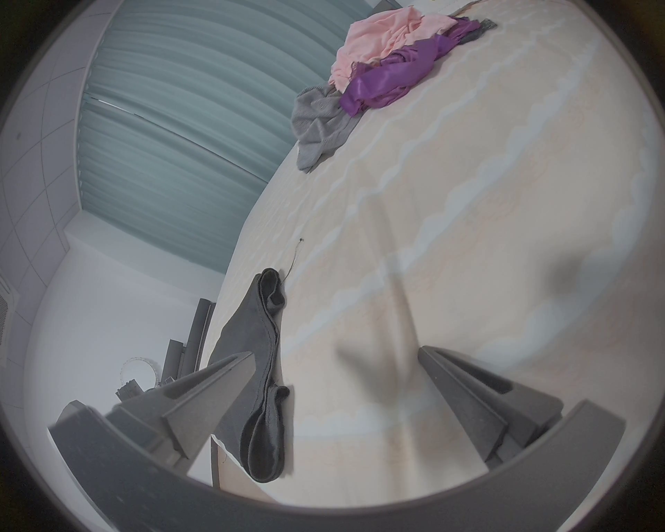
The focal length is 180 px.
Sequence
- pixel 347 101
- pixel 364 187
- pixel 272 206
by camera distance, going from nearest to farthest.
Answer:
pixel 364 187 < pixel 347 101 < pixel 272 206

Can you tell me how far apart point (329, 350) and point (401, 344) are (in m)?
0.055

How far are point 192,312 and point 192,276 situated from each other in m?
0.496

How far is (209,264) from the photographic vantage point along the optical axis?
2.258 metres

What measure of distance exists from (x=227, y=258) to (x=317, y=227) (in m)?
2.460

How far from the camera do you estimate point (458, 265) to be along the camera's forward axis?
76mm

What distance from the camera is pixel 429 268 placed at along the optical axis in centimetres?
8.9

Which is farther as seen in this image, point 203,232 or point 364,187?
point 203,232

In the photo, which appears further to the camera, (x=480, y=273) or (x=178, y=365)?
(x=178, y=365)

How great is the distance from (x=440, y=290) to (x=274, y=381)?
0.558 ft

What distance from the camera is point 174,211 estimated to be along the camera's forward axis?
1.559 metres

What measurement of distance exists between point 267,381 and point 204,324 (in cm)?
247.8

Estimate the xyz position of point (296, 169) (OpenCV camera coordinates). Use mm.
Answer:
(-108, -297, 503)

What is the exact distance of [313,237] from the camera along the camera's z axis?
0.211 metres

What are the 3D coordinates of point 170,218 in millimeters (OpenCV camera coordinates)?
(-1874, -561, 1602)

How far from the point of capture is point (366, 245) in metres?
0.134

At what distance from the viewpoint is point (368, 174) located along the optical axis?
0.168m

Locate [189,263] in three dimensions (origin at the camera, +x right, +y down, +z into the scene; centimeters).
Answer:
(-200.8, -3.9, 212.9)

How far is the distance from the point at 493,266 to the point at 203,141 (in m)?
1.893

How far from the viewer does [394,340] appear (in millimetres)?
90

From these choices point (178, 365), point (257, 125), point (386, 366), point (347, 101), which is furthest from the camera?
point (178, 365)

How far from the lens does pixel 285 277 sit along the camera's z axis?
22.9 cm
